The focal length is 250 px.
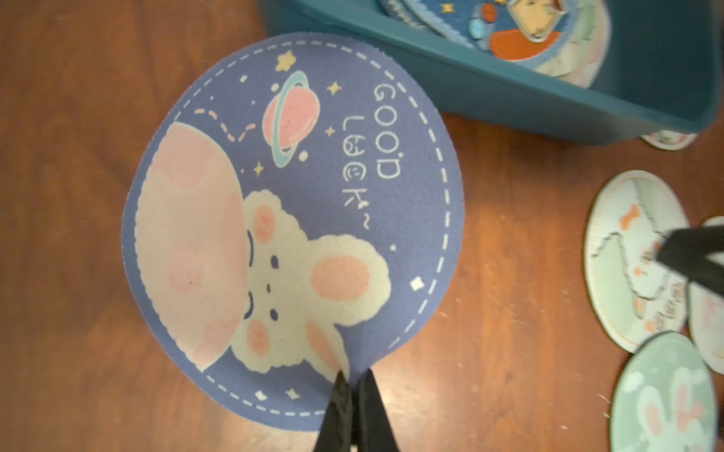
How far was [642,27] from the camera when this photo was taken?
232 millimetres

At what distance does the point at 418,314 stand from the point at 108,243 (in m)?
0.16

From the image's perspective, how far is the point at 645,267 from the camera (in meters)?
0.27

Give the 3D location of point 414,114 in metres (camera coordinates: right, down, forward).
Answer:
(0.021, -0.039, 0.091)

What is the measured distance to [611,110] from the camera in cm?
16.0

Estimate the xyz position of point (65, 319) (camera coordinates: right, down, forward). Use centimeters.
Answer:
(-14.9, 4.2, 12.9)

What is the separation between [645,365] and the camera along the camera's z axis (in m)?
0.26

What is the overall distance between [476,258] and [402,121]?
15.0 cm

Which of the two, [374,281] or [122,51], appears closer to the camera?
[374,281]

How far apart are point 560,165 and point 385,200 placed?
23.6 cm

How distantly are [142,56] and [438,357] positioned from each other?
0.26 metres

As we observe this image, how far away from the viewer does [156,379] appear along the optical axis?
139mm

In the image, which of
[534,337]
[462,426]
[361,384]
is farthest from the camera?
[534,337]

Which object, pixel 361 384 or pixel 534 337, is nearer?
pixel 361 384

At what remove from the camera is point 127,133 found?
0.459 feet

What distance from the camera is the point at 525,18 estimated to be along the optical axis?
8.06 inches

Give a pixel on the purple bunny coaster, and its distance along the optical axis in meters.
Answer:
(294,235), 0.098 meters

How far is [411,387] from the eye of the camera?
0.18 meters
